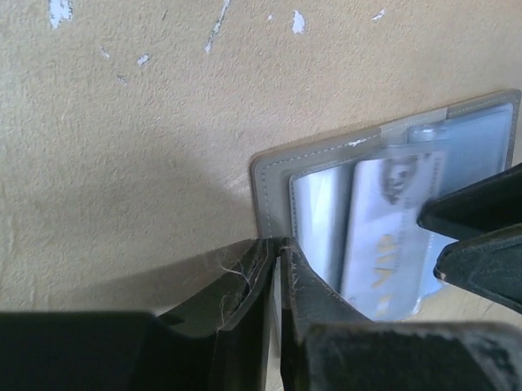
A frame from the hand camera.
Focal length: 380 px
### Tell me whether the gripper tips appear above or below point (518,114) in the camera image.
In the camera image, the gripper tips are below point (518,114).

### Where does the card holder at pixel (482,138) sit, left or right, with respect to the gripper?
Easy: right.

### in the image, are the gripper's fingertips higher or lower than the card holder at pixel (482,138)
In the image, the gripper's fingertips appear lower than the card holder at pixel (482,138).

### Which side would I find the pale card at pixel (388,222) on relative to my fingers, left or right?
Right!

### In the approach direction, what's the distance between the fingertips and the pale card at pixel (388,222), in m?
0.024 meters along the approach axis.

